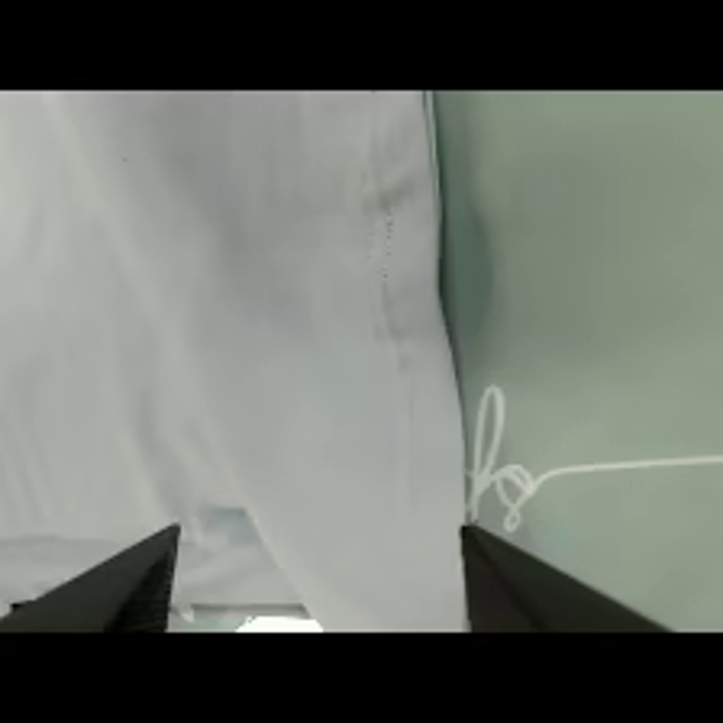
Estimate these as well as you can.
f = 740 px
Find the distance between the spot at (334, 589) and the camera.
29.0 cm
Find the distance between the spot at (114, 298) and the camera.
31.2 cm
Find the distance between the spot at (492, 124) and the camera.
20.5 cm
Find the distance between the spot at (582, 485) and the camera.
21.9 cm
Find the distance between the spot at (566, 501) and the camera.
22.3 cm
Find the distance between the spot at (272, 275) and the camera.
26.1 cm
